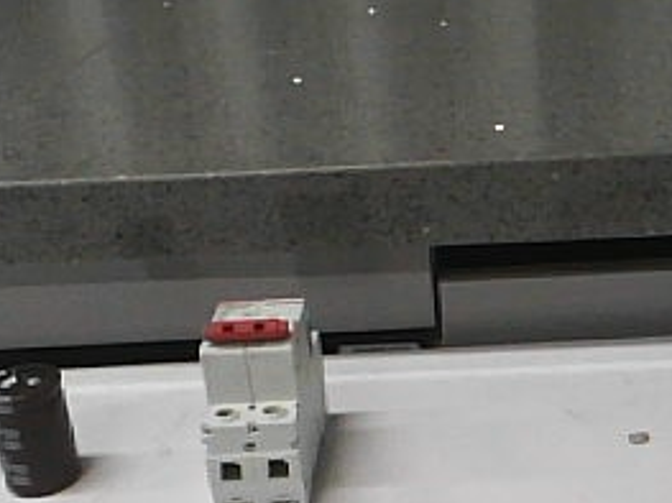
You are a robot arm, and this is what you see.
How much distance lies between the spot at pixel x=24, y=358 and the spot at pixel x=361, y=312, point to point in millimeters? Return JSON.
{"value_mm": 166}
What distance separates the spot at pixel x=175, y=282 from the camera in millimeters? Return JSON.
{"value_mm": 595}
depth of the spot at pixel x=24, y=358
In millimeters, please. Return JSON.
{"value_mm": 625}
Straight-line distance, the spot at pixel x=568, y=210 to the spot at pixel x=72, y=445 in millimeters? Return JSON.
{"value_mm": 232}
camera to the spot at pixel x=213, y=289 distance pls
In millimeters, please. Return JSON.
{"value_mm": 596}
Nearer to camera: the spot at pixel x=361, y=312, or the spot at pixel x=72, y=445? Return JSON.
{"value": "spot at pixel x=72, y=445"}
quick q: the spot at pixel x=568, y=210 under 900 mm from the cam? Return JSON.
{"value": true}
